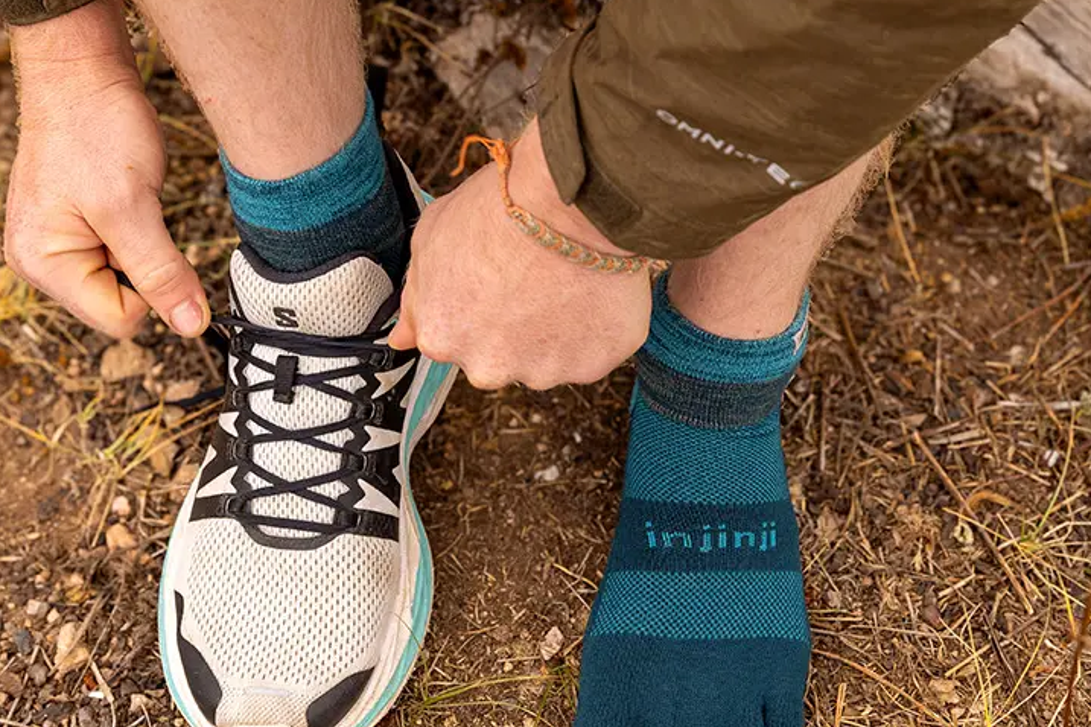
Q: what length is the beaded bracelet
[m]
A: approximately 0.077 m
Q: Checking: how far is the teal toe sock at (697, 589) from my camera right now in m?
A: approximately 0.607 m
